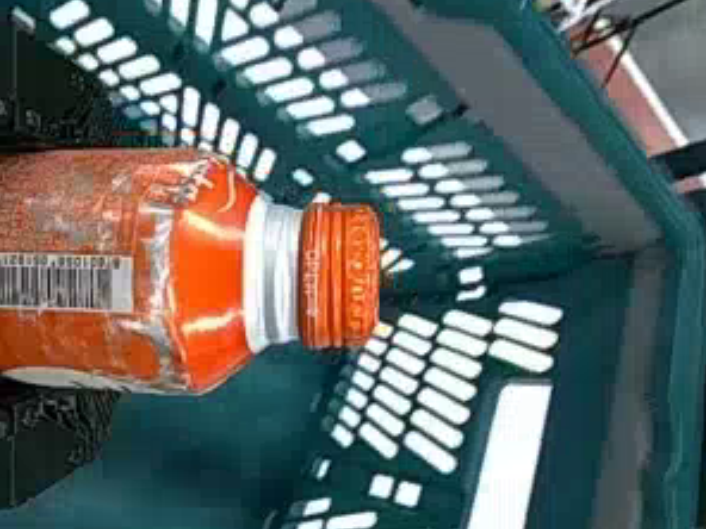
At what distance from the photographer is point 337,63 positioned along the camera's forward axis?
225mm

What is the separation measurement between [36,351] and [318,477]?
0.854 feet

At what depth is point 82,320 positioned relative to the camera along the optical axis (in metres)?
0.122

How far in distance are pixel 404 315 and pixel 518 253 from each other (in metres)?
0.105

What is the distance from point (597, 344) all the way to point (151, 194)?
213 millimetres

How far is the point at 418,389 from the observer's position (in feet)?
1.040

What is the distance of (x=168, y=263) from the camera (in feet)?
0.388

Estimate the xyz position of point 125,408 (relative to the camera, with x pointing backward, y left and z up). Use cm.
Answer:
(-30.7, 14.0, -8.9)

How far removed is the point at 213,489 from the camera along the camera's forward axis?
336 millimetres

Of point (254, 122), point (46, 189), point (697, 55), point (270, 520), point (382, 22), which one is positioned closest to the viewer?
point (46, 189)

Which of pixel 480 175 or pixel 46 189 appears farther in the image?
pixel 480 175

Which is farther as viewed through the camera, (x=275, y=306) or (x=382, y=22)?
(x=382, y=22)

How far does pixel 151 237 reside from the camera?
0.391 ft

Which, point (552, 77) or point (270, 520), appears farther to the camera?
point (270, 520)

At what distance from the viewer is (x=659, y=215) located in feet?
0.787

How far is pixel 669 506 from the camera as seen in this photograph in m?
0.196

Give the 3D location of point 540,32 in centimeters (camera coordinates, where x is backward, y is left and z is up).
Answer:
(-18.9, -6.6, 8.3)

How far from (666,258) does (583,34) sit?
253.2 cm

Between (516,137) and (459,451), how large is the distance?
16.2cm

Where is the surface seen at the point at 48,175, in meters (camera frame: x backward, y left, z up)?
(-0.132, 0.081, 0.024)

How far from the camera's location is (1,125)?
4.85 inches

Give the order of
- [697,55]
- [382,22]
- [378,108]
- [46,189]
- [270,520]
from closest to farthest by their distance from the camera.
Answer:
[46,189] → [382,22] → [378,108] → [270,520] → [697,55]

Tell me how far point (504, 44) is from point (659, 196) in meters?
0.103
